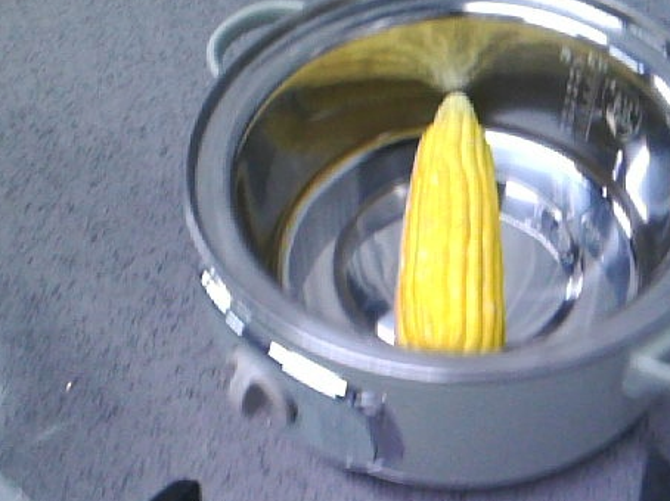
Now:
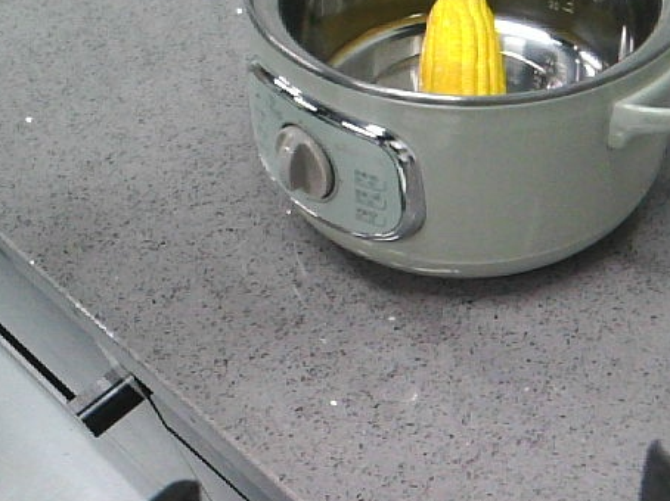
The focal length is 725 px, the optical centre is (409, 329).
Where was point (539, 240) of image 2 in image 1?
[539, 464]
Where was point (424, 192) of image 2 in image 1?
[402, 437]
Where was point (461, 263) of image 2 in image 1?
[448, 481]
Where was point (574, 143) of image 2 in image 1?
[581, 398]
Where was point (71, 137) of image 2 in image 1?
[18, 258]
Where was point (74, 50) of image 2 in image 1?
[23, 133]
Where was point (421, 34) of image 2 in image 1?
[412, 148]
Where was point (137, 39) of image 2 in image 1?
[95, 117]
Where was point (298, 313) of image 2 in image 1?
out of view
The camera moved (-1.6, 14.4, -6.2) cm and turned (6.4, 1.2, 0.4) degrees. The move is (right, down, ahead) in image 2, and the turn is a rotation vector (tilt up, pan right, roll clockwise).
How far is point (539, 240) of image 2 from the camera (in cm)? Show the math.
Match in image 1: (539, 464)
Lens distortion: small
With the camera's turn undone = (539, 464) rotated by (-6.4, -1.2, -0.4) degrees = (528, 548)
Shift in y = 548 − 240 = 308 px
Pixels from centre = 548 − 329 = 219 px
Depth = (focal length × move down − pixels from centre × move ahead) / shift = (725 × 14.4 − 219 × (-6.2)) / 308 = (10440 − (-1357.8)) / 308 = 11797.8 / 308 = 38.3 cm
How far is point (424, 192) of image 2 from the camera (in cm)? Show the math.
Match in image 1: (402, 437)
Lens distortion: small
With the camera's turn undone = (402, 437) rotated by (-6.4, -1.2, -0.4) degrees = (388, 522)
Shift in y = 522 − 192 = 330 px
Pixels from centre = 522 − 329 = 193 px
Depth = (focal length × move down − pixels from centre × move ahead) / shift = (725 × 14.4 − 193 × (-6.2)) / 330 = (10440 − (-1196.6)) / 330 = 11636.6 / 330 = 35.3 cm
